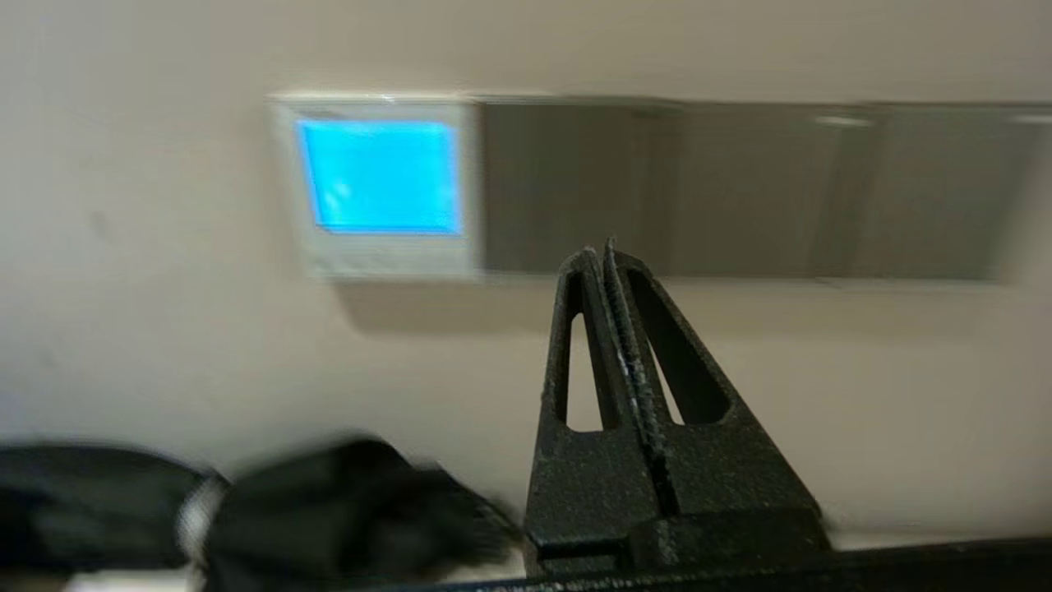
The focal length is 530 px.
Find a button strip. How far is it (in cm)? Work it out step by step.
Pixel: (387, 256)
Edge pixels: (311, 258), (471, 258)
Span in pixels = 471 − 311 = 160 px
Real span ≈ 7.7 cm
Distance = focal length × real span / span in pixels = 530 × 7.7 / 160 = 25.5 cm
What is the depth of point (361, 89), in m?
0.24
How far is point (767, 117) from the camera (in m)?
0.23
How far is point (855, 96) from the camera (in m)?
0.23
